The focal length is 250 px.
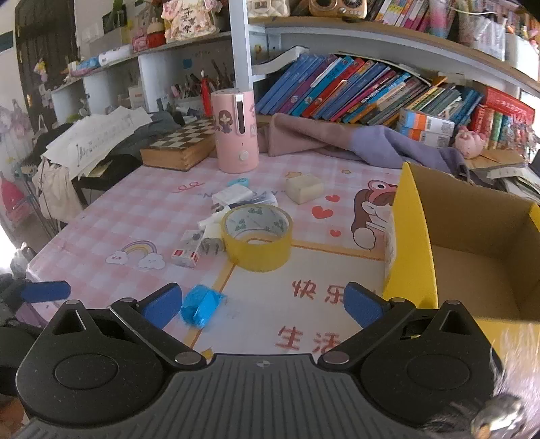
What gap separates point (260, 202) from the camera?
1.202 ft

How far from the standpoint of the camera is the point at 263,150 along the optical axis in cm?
57.6

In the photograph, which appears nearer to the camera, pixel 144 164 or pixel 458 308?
pixel 458 308

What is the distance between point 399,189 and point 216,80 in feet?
2.581

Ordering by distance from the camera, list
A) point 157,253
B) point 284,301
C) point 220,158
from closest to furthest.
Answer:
point 284,301 → point 157,253 → point 220,158

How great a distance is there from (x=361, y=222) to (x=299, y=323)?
20.1cm

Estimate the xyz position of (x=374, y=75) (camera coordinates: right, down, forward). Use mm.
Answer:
(296, -392, 526)

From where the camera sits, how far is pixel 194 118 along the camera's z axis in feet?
2.603

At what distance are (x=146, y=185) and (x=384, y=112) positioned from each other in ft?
2.063

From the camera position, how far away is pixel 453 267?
0.903ft

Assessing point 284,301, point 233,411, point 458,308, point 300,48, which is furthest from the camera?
point 300,48

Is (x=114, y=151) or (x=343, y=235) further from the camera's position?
(x=114, y=151)

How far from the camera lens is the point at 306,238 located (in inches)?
13.70

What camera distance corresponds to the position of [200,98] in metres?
0.811

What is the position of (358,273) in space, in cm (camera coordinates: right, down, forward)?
(12.0, 5.9, 29.3)

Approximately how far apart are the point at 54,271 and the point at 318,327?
41.1 cm

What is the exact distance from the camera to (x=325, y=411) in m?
0.038

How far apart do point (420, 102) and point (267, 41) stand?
1.773 feet

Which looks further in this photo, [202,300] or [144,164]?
[144,164]

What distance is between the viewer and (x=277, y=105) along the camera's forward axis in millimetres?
673

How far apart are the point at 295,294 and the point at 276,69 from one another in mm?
571

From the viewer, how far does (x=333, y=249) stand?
0.329m

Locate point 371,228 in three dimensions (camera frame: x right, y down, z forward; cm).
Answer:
(16.7, 0.4, 35.8)
